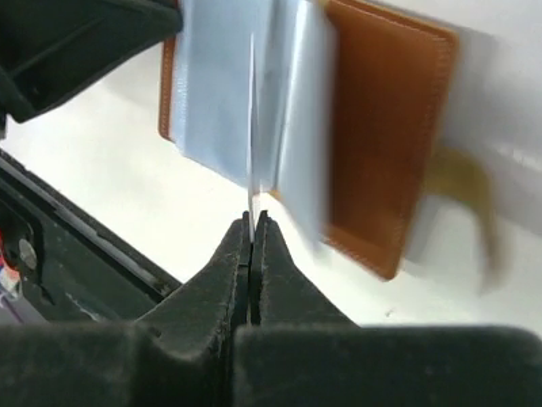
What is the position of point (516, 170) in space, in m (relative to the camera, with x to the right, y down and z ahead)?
(0.086, -0.012, 0.183)

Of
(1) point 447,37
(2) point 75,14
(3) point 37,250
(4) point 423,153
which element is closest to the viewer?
(1) point 447,37

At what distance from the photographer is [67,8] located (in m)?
0.222

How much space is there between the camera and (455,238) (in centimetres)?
20.8

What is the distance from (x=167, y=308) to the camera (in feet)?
0.291

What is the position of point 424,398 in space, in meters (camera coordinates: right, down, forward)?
(0.009, 0.011, 0.032)

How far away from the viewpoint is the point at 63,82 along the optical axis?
24.2cm

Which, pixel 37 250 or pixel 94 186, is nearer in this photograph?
pixel 94 186

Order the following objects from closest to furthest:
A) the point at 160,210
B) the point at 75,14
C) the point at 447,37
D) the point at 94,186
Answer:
the point at 447,37
the point at 75,14
the point at 160,210
the point at 94,186

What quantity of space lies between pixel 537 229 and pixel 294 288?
12.7 cm

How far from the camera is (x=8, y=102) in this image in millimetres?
229

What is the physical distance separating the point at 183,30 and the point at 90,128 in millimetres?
144

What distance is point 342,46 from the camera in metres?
0.195

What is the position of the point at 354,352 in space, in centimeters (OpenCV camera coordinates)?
(0.5, 0.9, 3.4)

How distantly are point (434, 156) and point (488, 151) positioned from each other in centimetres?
2.1

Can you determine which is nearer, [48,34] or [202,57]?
[48,34]

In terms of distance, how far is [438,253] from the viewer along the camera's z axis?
21.6 cm

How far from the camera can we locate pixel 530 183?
0.181 m

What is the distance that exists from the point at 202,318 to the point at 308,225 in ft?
0.510

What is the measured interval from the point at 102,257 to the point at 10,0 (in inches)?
9.53

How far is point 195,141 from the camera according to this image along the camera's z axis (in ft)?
0.893

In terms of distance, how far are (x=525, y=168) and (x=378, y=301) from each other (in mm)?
94

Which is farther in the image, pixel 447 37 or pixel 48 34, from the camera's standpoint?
pixel 48 34
